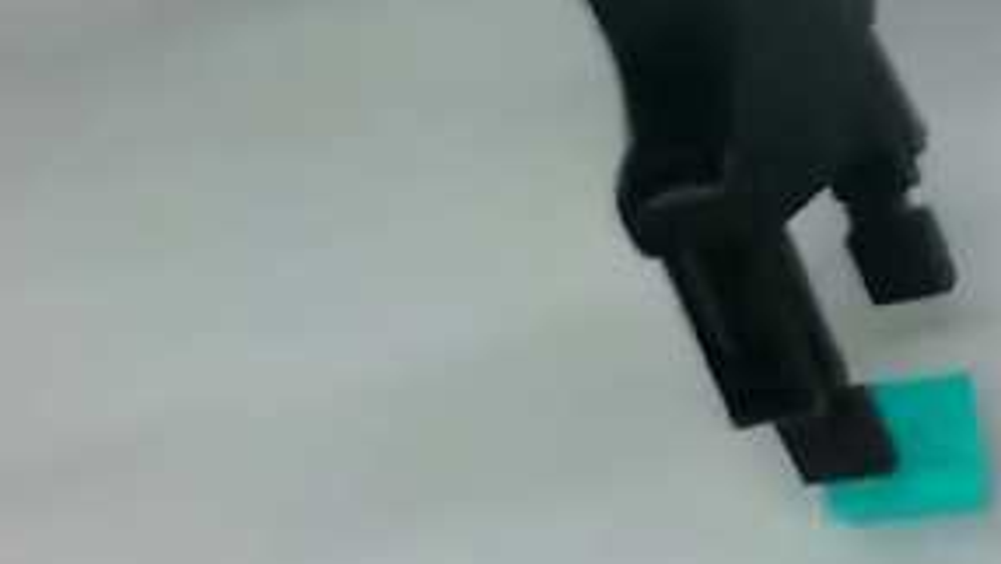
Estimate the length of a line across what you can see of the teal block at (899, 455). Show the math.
True span ≈ 3.1 cm
Edge pixels: (892, 378), (905, 521)
Span in the image = √((905 - 892)² + (521 - 378)²) = 144 px
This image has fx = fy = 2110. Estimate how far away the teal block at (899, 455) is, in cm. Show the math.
Depth = focal length · true span / span in the image = 2110 · 3.1 / 144 = 45.4 cm
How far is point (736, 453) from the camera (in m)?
0.453
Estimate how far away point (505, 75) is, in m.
0.598
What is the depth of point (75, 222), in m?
0.596
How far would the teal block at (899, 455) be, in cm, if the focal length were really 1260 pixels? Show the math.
Depth = focal length · true span / span in the image = 1260 · 3.1 / 144 = 27.1 cm
